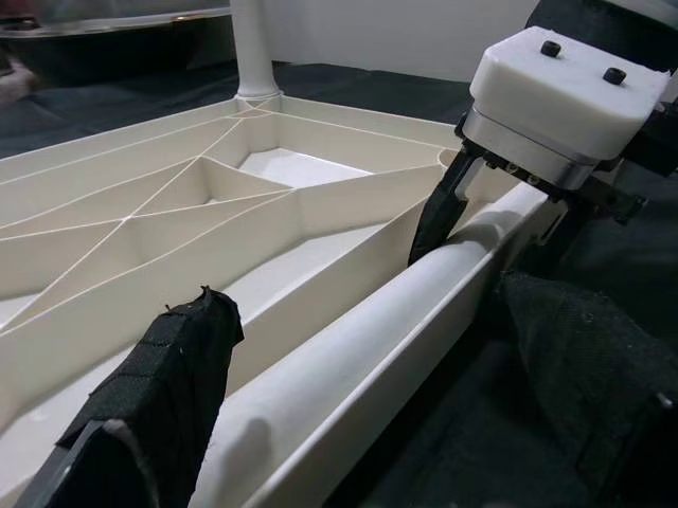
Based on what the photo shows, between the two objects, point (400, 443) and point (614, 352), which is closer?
point (614, 352)

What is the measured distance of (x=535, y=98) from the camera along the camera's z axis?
133mm

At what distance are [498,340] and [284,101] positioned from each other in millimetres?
343

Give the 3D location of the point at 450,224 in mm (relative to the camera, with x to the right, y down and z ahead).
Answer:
(48, -12, 202)

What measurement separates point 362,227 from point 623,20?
6.73 inches

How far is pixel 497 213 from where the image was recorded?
0.221 metres

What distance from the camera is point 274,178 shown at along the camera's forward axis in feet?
1.204

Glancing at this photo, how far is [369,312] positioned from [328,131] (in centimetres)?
26.6

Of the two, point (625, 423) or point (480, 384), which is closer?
point (625, 423)

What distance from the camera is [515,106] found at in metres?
0.139

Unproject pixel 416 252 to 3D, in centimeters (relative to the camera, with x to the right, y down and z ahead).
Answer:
(3.3, 0.1, 20.4)

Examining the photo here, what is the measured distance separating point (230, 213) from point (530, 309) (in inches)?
7.66

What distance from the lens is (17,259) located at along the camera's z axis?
0.755 ft

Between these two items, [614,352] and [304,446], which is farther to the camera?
[304,446]

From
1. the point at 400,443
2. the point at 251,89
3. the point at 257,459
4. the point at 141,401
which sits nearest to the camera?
the point at 141,401

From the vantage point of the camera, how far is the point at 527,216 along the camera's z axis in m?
0.219

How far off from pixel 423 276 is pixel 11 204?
290 millimetres

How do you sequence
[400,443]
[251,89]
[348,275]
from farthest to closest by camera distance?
[251,89]
[348,275]
[400,443]

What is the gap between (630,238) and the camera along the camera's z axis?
0.271 m

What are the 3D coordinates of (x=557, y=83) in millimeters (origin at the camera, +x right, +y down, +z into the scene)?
(62, -49, 129)

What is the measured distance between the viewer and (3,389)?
170 millimetres

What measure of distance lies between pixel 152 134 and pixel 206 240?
21.2cm

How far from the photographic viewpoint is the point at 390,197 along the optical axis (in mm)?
278
